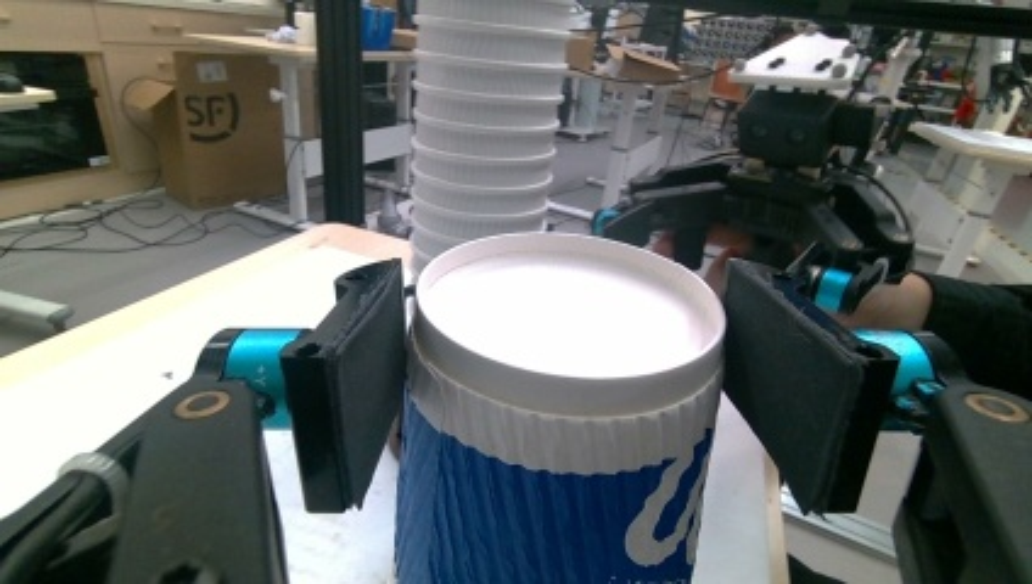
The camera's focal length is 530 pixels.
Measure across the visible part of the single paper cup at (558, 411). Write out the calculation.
Real span ≈ 5.4 cm
Edges: (406, 405), (715, 419)
Span in the image = √((715 − 406)² + (419 − 405)²) = 309 px
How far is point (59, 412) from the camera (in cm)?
35.4
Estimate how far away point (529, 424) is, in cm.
8.0
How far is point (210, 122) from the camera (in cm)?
225.1
